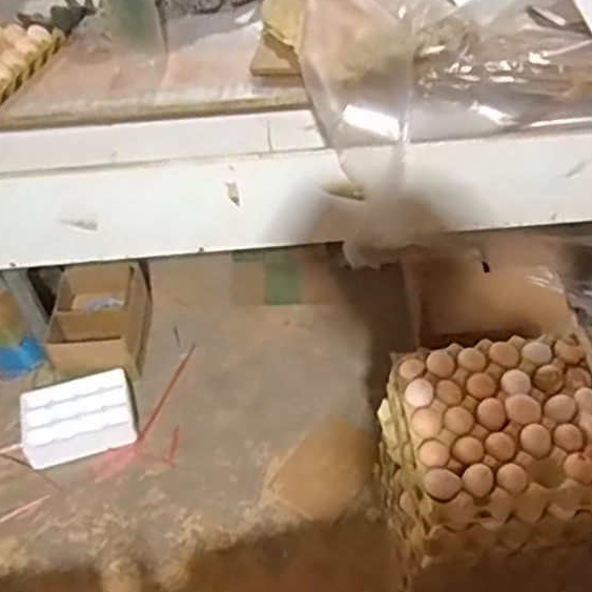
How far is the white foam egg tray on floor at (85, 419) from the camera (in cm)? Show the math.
Edge pixels: (20, 435), (134, 405)
Real size ≈ 27.9 cm
Size in the image = √((134 − 20)² + (435 − 405)²) = 118 px
Focal length ≈ 700 px
Distance from the camera = focal length × real size ÷ size in the image = 700 × 27.9 ÷ 118 = 165.5 cm
